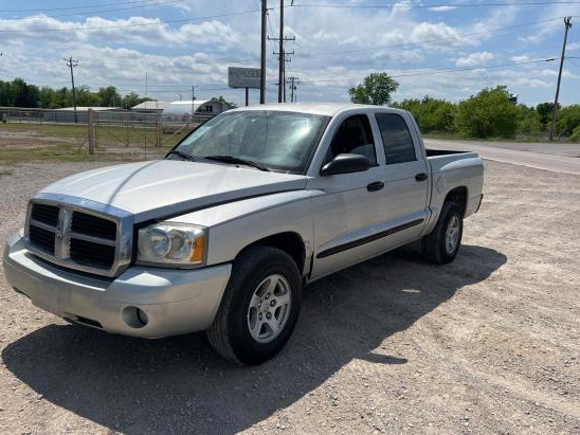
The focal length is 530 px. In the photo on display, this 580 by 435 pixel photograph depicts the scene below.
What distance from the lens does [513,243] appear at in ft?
24.9

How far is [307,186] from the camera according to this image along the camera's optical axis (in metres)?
4.04

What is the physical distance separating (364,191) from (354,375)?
1635mm

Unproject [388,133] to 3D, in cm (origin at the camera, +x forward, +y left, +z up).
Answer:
(526, -97, 82)

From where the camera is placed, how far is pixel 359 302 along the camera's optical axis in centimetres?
503

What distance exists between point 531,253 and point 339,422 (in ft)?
16.4

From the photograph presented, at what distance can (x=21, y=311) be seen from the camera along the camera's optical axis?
4404 millimetres

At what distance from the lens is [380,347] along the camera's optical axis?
408 centimetres

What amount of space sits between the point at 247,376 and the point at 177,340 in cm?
76

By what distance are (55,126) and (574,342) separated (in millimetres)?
52347

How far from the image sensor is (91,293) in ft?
10.2

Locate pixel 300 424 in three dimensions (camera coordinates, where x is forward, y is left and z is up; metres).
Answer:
(3.05, -0.06, -1.18)

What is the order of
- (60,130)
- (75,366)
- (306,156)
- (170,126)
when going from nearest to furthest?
(75,366)
(306,156)
(170,126)
(60,130)

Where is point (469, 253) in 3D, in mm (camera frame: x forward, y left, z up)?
(7040, -2344, -470)

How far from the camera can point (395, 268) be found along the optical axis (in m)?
6.17

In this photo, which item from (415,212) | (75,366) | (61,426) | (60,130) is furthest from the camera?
(60,130)

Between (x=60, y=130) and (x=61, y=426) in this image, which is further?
(x=60, y=130)

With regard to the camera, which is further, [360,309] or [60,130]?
[60,130]

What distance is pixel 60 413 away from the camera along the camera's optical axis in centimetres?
304

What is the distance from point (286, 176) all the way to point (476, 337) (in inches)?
79.7

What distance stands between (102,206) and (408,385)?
7.44 ft

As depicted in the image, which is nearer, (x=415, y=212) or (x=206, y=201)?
(x=206, y=201)

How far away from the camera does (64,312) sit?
3.28 meters
